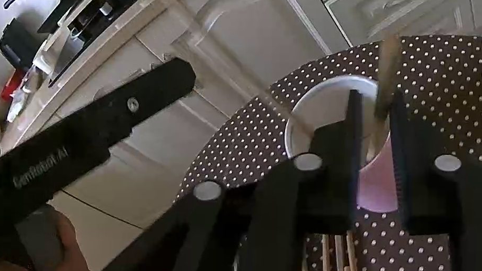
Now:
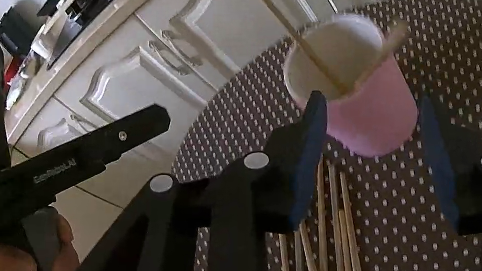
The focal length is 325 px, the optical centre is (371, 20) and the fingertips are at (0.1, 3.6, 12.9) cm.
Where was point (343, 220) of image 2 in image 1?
out of view
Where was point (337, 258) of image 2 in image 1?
out of view
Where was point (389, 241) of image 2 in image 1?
out of view
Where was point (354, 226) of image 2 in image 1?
out of view
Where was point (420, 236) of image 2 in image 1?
out of view
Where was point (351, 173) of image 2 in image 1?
[357, 229]
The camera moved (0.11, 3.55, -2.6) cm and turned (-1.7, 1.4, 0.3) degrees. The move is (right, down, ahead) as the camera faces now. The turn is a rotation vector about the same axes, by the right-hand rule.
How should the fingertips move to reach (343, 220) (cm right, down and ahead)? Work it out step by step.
In image 1: out of view, so can't triangulate
Depth by eye ≈ 24.0 cm
Right of the camera ≈ -2.3 cm
Down from the camera ≈ 17.2 cm
Offset = (right, down, depth) − fingertips = (-2.3, 17.2, 24.0) − (0.1, 3.6, 12.9) = (-2.4, 13.6, 11.1) cm
Between the fingers? no
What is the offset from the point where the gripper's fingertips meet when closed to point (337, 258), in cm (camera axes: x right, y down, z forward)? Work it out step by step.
In image 1: out of view, so can't triangulate
Depth by eye ≈ 21.8 cm
Right of the camera ≈ -2.9 cm
Down from the camera ≈ 19.9 cm
Offset = (right, down, depth) − fingertips = (-2.9, 19.9, 21.8) − (0.1, 3.6, 12.9) = (-3.0, 16.3, 8.9) cm
Between the fingers? no
